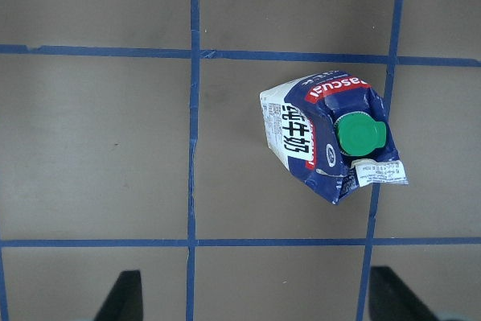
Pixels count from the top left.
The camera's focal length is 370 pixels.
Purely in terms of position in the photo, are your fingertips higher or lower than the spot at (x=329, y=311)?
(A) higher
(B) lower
A
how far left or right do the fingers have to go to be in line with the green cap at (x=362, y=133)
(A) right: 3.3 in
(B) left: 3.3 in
A
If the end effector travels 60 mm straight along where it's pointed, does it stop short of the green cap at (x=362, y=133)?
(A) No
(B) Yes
B
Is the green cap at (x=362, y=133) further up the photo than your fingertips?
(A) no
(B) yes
B
